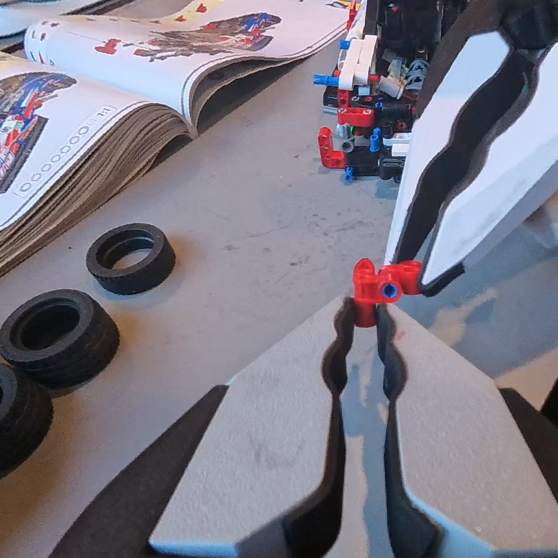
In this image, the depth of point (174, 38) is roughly 41.8 centimetres.
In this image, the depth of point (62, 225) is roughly 30.9 centimetres.
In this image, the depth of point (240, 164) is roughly 32.5 centimetres.
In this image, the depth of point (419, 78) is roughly 29.1 centimetres.
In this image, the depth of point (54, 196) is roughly 30.0 centimetres.
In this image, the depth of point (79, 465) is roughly 19.1 centimetres.
